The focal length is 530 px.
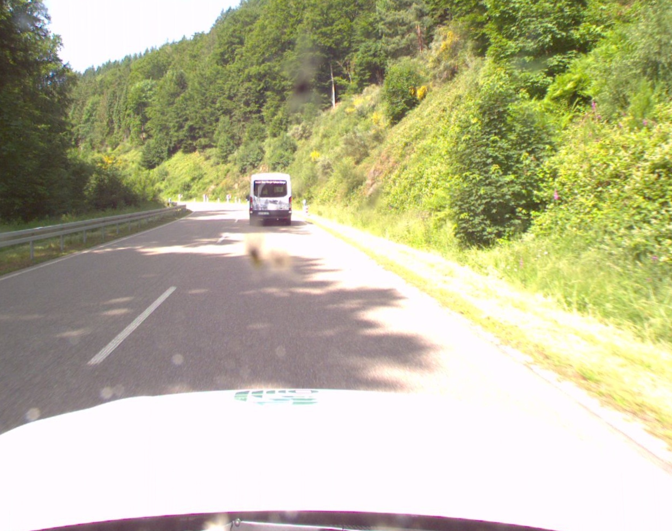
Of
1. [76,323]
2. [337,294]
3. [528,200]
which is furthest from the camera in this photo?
[528,200]

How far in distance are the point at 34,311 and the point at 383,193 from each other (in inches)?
883

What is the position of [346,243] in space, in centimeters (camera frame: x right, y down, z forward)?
(23, -68, 1584)

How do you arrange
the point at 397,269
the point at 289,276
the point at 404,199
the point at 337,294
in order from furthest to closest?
the point at 404,199 → the point at 397,269 → the point at 289,276 → the point at 337,294

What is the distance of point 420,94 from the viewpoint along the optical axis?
39311mm

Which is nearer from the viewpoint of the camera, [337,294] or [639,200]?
[337,294]

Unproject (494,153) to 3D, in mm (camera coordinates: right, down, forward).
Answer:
(3326, -2423, 11601)

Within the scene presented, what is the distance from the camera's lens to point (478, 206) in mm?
12458

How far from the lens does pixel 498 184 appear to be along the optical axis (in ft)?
38.5

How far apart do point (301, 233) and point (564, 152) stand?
9255 millimetres

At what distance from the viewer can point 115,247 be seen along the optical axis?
15083 mm

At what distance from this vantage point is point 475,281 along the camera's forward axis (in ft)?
29.7

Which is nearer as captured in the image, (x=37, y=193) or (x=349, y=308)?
(x=349, y=308)

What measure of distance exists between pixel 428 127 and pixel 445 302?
72.5ft

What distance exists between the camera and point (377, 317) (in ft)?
21.7

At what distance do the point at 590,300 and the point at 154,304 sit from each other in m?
6.15

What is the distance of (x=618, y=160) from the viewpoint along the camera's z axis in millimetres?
11179

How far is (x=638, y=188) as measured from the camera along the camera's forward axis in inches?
388

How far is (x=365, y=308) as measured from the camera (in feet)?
23.0

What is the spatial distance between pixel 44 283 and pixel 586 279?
889 centimetres

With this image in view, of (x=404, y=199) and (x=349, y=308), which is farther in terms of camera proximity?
(x=404, y=199)

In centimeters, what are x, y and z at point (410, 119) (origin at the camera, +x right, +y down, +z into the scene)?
(495, -995, 3588)

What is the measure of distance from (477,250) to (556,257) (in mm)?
2481
